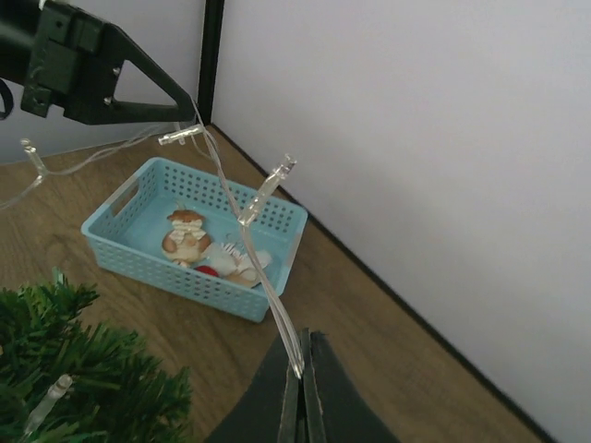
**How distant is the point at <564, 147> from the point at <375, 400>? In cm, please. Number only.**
41.5

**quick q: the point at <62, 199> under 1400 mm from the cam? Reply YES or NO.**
YES

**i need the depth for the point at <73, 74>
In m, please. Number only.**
0.214

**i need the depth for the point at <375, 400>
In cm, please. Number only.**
51.6

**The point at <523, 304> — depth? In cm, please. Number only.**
53.0

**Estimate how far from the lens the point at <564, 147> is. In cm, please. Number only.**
43.0

